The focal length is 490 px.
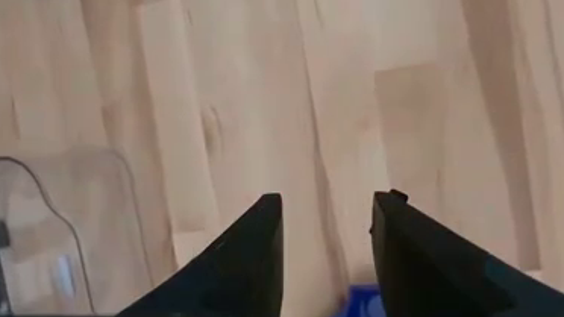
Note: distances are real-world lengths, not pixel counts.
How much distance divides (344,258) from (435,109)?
5.11 inches

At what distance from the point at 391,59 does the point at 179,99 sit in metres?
0.169

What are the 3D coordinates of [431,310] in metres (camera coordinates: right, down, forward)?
(0.022, 0.023, 0.075)

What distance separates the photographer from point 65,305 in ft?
1.522

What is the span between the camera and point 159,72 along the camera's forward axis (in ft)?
1.292

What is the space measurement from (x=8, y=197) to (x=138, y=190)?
5.59 inches

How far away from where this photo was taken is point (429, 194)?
349 mm

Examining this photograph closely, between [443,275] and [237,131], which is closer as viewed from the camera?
[443,275]

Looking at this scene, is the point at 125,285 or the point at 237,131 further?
the point at 125,285

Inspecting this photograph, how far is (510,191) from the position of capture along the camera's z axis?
1.091 ft

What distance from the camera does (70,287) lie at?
18.04 inches

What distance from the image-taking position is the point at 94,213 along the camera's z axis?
435 mm

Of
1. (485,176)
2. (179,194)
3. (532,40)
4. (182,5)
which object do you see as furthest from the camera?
(179,194)

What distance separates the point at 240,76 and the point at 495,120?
18.5cm

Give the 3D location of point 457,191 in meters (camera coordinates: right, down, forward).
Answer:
(0.122, 0.023, 0.343)

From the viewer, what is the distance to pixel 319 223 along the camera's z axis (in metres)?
0.377

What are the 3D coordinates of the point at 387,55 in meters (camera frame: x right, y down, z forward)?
(0.074, -0.072, 0.340)

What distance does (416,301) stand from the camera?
0.265 ft

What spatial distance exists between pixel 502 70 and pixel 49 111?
0.370 m

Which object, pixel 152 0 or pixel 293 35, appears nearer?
pixel 293 35

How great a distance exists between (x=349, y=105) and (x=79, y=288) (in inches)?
11.78

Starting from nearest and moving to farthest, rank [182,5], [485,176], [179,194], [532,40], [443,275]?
[443,275]
[532,40]
[485,176]
[182,5]
[179,194]

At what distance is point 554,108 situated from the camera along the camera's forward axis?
31.5cm
